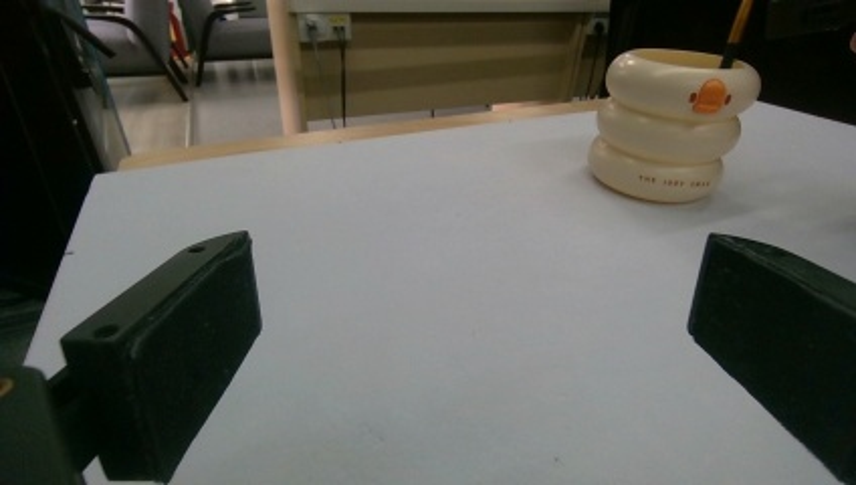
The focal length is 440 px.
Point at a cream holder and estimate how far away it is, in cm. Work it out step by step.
Location: (673, 122)
Opposite edges: (598, 109), (738, 140)
Apparent span = sqrt((738 - 598)^2 + (140 - 109)^2) = 143 px
Actual span ≈ 10.0 cm
Depth = focal length * actual span / apparent span = 440 * 10.0 / 143 = 30.8 cm
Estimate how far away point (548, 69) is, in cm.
173.3
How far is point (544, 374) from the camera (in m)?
0.19
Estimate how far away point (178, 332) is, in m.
0.07
